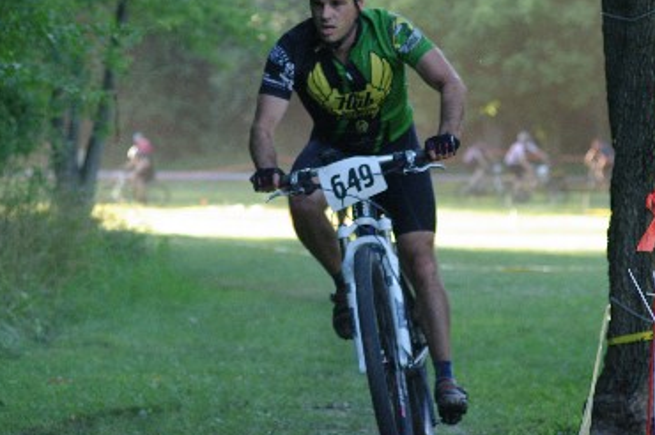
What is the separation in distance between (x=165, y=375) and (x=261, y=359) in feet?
6.90

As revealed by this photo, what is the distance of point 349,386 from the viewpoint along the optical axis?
68.2 ft

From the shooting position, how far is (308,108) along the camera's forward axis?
618 inches

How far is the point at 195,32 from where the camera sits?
1702 inches

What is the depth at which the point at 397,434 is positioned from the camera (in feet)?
46.8

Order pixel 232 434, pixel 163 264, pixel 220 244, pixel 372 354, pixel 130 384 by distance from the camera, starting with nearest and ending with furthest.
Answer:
1. pixel 372 354
2. pixel 232 434
3. pixel 130 384
4. pixel 163 264
5. pixel 220 244

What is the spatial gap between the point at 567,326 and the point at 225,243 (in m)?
24.6

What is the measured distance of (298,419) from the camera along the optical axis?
18134mm

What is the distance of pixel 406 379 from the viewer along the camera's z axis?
1534 cm

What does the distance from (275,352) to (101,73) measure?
23149 millimetres

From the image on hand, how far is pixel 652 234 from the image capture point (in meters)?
10.9

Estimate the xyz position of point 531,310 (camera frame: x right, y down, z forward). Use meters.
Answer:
(1.80, 0.82, 31.10)

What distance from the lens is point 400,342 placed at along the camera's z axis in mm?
14833

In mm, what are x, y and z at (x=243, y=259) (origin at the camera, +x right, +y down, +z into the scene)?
(-1070, 530, 44880)

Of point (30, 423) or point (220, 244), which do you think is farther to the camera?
point (220, 244)

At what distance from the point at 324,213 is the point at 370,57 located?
30.6 inches

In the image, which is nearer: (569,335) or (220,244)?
(569,335)

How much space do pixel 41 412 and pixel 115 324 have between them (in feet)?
31.7

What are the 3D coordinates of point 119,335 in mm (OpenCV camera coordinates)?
(-1535, 869, 26022)

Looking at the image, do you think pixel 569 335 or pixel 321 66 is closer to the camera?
pixel 321 66

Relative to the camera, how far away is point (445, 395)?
48.5ft

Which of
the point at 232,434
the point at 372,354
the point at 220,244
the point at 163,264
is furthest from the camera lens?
the point at 220,244

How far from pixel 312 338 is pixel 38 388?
663cm
